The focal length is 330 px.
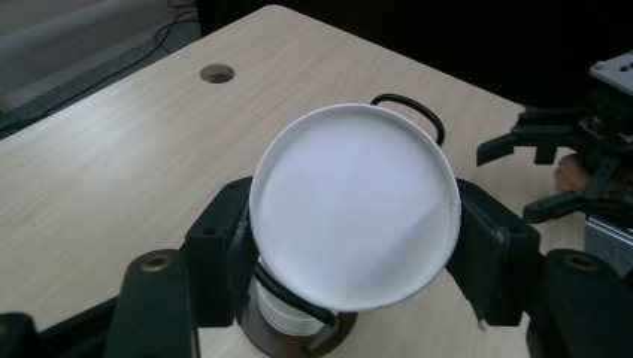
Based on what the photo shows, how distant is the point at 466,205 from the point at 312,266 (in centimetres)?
4.2

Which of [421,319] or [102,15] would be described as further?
[102,15]

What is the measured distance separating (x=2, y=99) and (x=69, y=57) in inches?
12.56

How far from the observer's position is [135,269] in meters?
0.06

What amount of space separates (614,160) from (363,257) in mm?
302

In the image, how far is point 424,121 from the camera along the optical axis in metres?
0.46

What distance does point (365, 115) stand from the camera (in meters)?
0.09

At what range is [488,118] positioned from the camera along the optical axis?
47.9cm

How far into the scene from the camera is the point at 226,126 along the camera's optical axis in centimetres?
40.5

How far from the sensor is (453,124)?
18.17 inches

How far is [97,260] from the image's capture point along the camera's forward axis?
0.28 m

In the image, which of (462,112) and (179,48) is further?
(179,48)

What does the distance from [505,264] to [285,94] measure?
42.1 centimetres

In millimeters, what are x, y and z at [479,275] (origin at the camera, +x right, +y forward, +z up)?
(39, 77, -23)

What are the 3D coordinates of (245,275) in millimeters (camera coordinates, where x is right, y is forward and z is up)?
(-18, 82, -24)

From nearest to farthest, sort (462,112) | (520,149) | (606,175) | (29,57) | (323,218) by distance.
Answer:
1. (323,218)
2. (606,175)
3. (520,149)
4. (462,112)
5. (29,57)

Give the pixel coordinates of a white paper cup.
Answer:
[356,205]

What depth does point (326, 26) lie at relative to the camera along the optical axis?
0.60 meters
